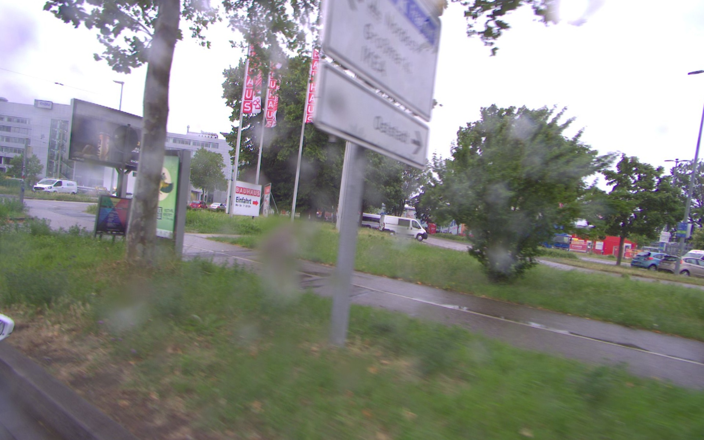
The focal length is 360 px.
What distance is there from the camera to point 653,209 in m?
25.4

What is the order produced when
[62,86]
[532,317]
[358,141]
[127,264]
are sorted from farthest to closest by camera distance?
[62,86]
[532,317]
[127,264]
[358,141]

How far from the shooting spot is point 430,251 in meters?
15.6

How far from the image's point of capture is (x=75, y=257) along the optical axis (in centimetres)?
589

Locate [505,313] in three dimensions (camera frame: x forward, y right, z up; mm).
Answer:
(7241, 3030, -1604)

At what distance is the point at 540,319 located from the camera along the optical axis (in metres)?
6.98

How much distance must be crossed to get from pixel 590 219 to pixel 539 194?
1.43 metres

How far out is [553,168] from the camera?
831 centimetres

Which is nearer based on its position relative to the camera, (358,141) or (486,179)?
(358,141)

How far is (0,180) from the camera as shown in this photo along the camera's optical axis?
52274mm

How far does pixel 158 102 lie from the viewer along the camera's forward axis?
16.9ft

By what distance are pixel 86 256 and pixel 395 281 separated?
6.57 metres

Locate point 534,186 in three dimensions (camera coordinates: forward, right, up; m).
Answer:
(8.71, 4.35, 1.01)

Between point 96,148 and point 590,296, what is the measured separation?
70.6 feet

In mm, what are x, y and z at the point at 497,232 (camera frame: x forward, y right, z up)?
(10310, 4091, -71)

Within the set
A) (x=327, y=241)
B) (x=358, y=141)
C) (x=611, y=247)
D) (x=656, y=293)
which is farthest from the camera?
(x=611, y=247)

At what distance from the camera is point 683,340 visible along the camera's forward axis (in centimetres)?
655

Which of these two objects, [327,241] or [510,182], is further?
[327,241]

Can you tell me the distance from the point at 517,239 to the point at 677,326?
3535mm

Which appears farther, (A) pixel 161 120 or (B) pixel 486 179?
(B) pixel 486 179

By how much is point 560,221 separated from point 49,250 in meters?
11.5

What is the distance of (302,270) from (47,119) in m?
7.20

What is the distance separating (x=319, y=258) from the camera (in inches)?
435
